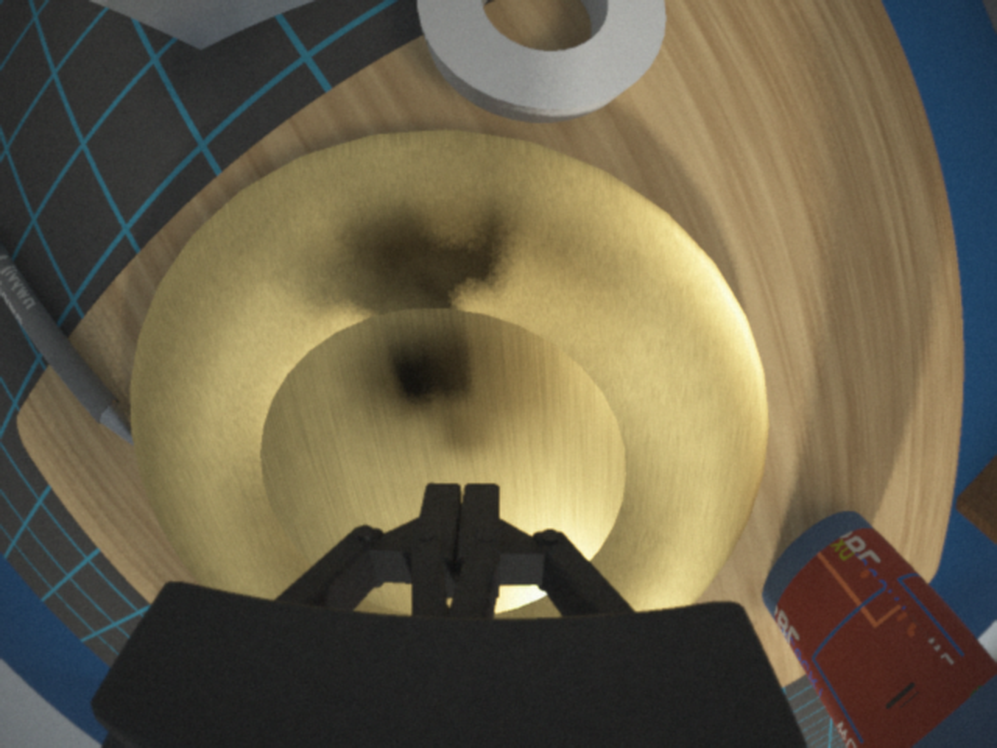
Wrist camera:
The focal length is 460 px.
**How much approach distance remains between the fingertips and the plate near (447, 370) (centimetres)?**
Around 2.0 centimetres

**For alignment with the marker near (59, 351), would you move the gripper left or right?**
Left

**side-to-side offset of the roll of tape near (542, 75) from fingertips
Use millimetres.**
Right 21 millimetres

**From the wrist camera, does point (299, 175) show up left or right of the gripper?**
Left

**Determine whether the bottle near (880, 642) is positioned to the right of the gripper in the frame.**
Yes

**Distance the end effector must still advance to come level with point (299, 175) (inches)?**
Around 0.3 inches

